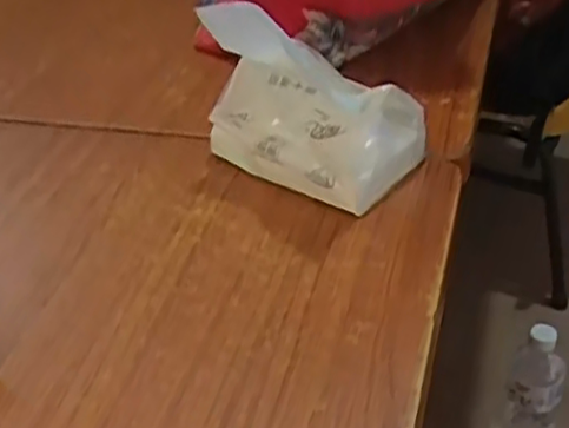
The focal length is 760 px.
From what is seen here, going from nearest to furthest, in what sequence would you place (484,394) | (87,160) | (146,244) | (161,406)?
(161,406) → (146,244) → (87,160) → (484,394)

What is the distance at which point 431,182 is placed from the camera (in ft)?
1.72

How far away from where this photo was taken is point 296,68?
0.48 metres

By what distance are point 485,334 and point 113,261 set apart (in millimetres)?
930

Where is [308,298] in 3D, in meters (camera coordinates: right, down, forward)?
(0.013, 0.049, 0.436)

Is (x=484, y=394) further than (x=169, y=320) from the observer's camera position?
Yes

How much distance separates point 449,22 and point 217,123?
23.5cm

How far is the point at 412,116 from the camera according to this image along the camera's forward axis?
0.51 meters

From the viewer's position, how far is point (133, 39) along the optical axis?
0.71 metres

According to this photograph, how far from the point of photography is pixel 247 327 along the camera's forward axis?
423 mm

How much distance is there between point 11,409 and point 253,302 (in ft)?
0.46

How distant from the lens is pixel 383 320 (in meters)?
0.42

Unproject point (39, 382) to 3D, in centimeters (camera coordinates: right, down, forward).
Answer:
(-13.1, 9.0, 41.0)

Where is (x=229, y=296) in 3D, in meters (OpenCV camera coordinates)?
(-0.032, 0.048, 0.445)

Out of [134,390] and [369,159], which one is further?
[369,159]

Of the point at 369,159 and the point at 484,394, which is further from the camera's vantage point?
the point at 484,394

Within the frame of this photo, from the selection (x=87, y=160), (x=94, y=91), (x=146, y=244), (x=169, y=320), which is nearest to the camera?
(x=169, y=320)

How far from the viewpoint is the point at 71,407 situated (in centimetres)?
39.6

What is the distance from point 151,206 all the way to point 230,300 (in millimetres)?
111

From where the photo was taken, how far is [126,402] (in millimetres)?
392

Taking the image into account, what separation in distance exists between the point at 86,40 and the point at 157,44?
63 millimetres

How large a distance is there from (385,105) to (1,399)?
28.7 centimetres

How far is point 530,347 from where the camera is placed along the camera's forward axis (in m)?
0.96
